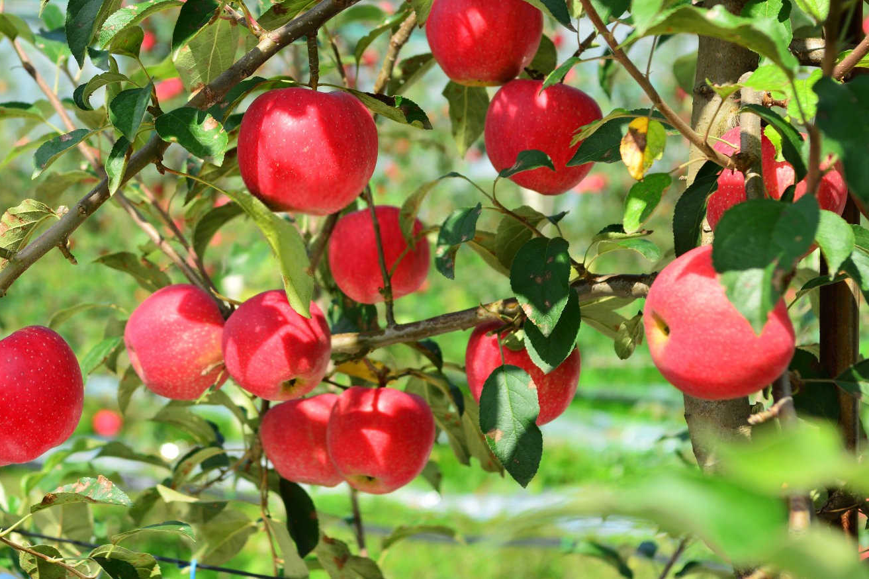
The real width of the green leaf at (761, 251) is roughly 4.5 cm.
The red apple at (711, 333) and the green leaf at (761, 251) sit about 8.1 cm from each other.
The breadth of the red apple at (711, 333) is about 8.7 cm.
